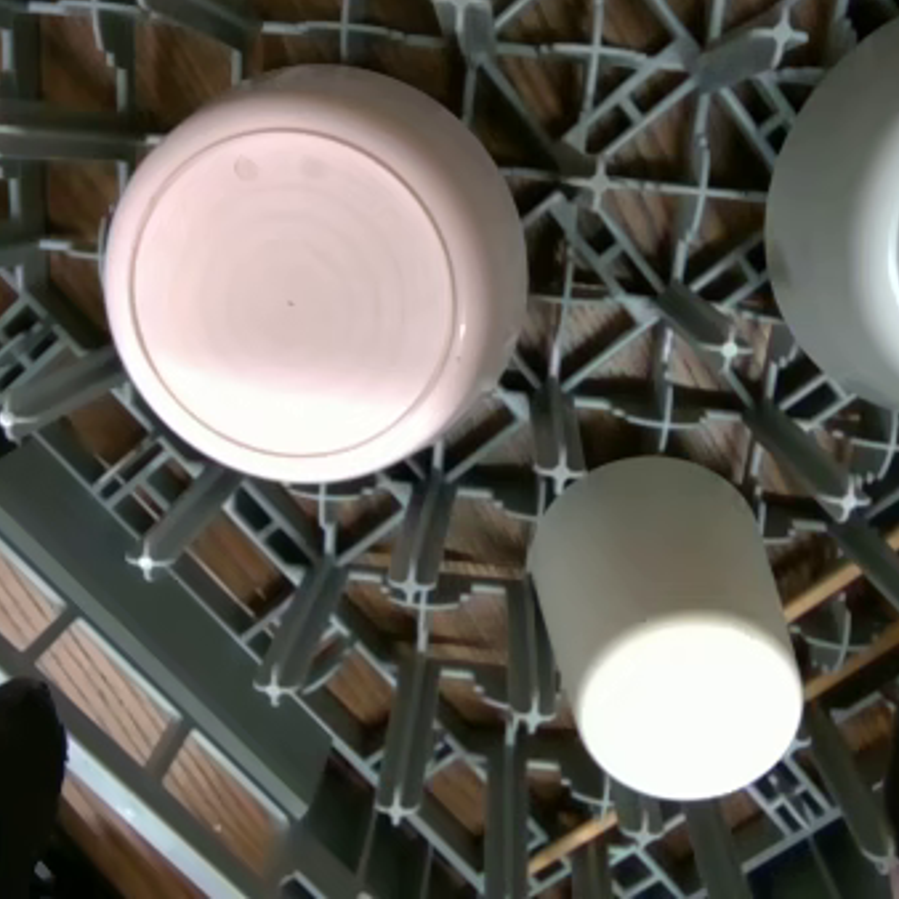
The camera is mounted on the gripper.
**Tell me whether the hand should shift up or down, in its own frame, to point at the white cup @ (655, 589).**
down

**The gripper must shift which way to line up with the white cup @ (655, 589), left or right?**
right

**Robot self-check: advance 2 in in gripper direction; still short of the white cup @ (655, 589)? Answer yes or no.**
yes

